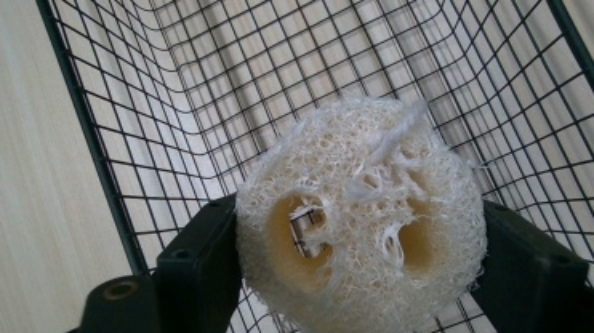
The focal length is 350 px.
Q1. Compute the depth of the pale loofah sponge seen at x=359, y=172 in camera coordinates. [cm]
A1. That's 7.1 cm.

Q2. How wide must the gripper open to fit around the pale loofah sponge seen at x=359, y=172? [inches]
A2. 2.2 in

